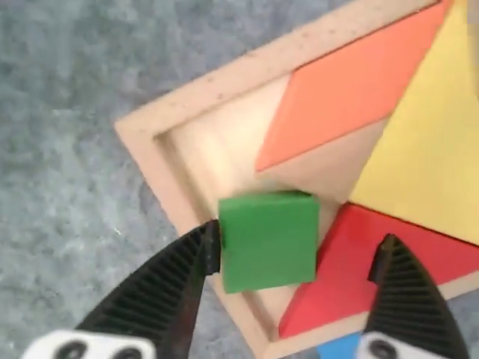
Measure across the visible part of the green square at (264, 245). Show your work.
Real size ≈ 3.8 cm
Edges: (264, 192), (264, 289)
Size in the image = 289 − 192 = 97 px
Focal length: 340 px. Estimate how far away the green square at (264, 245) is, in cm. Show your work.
Distance from the camera = focal length × real size / size in the image = 340 × 3.8 / 97 = 13.3 cm
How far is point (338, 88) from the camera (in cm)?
11.4
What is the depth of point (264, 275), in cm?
13.2
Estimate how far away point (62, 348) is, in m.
0.071
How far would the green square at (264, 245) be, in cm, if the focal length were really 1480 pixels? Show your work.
Distance from the camera = focal length × real size / size in the image = 1480 × 3.8 / 97 = 58.0 cm
